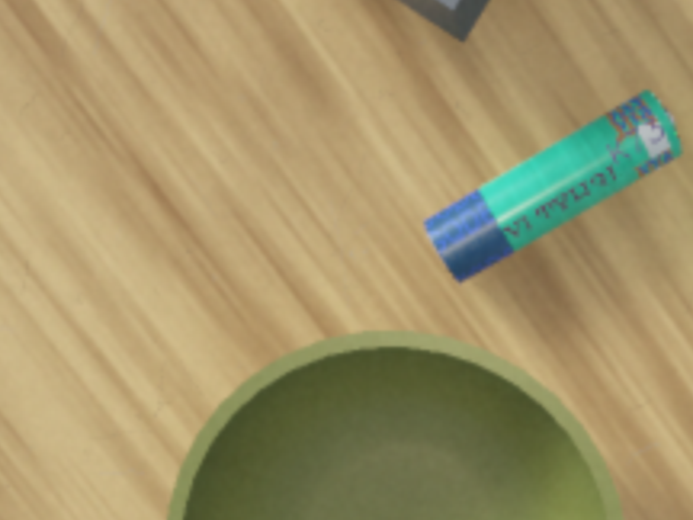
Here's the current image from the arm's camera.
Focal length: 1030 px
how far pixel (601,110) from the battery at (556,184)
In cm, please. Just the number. 2.3
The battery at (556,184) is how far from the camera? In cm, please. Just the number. 19.2
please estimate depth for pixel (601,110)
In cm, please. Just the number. 20.4
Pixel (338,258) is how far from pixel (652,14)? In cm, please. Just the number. 7.9
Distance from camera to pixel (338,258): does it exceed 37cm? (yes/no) No
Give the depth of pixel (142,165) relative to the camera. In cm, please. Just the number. 21.9
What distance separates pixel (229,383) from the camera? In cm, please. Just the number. 21.9
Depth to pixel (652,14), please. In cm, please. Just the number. 20.1
